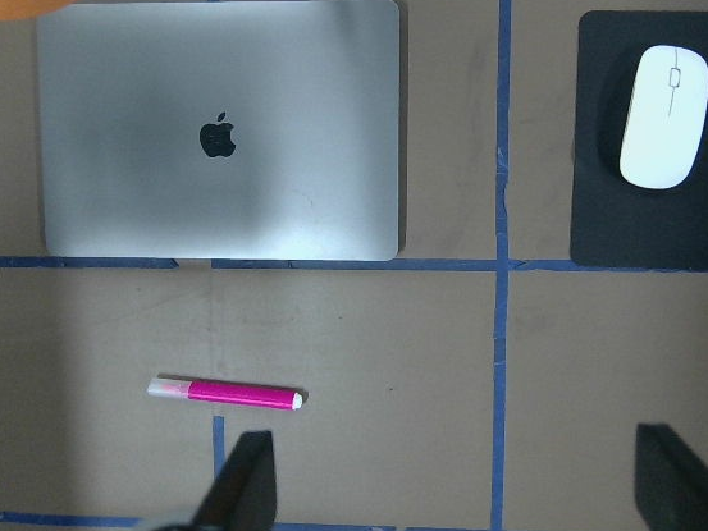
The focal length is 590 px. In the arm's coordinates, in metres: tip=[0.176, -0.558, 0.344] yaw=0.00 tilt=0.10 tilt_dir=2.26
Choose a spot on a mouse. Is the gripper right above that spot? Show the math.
Mouse: pixel (663, 115)
Going straight down, the gripper lands at: (449, 288)
Error right in the picture ≈ 0.167 m
Error up in the picture ≈ 0.137 m
Picture right, in the arm's axes = (cos(yaw), sin(yaw)) = (cos(0.00), sin(0.00)) = (1.000, 0.000)
Picture up, in the arm's axes = (-sin(yaw), cos(yaw)) = (0.000, 1.000)
Move = error right × picture right + error up × picture up = 0.167 × (1.000, 0.000) + 0.137 × (0.000, 1.000) = (0.167, 0.137) m
New position = tip + move = (0.176, -0.558) + (0.167, 0.137) = (0.343, -0.421) m
Length of the move = √(0.167² + 0.137²) = 0.216 m
Lined up (within 0.02 m)? 0.216 ≥ 0.02, so no
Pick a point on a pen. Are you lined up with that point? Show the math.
Pen: pixel (224, 393)
Going straight down, the gripper lands at: (449, 288)
Error right in the picture ≈ -0.196 m
Error up in the picture ≈ -0.089 m
Picture right, in the arm's axes = (cos(yaw), sin(yaw)) = (cos(0.00), sin(0.00)) = (1.000, 0.000)
Picture up, in the arm's axes = (-sin(yaw), cos(yaw)) = (0.000, 1.000)
Move = error right × picture right + error up × picture up = -0.196 × (1.000, 0.000) + (-0.089) × (0.000, 1.000) = (-0.196, -0.089) m
New position = tip + move = (0.176, -0.558) + (-0.196, -0.089) = (-0.020, -0.647) m
Length of the move = √((-0.196)² + (-0.089)²) = 0.215 m
Lined up (within 0.02 m)? 0.215 ≥ 0.02, so no
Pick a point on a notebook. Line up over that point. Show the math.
Notebook: pixel (124, 174)
Going straight down, the gripper lands at: (449, 288)
Error right in the picture ≈ -0.274 m
Error up in the picture ≈ 0.101 m
Picture right, in the arm's axes = (cos(yaw), sin(yaw)) = (cos(0.00), sin(0.00)) = (1.000, 0.000)
Picture up, in the arm's axes = (-sin(yaw), cos(yaw)) = (0.000, 1.000)
Move = error right × picture right + error up × picture up = -0.274 × (1.000, 0.000) + 0.101 × (0.000, 1.000) = (-0.274, 0.101) m
New position = tip + move = (0.176, -0.558) + (-0.274, 0.101) = (-0.098, -0.457) m
Length of the move = √((-0.274)² + 0.101²) = 0.292 m
Lined up to begin with (within 0.02 m)? 0.292 ≥ 0.02, so no
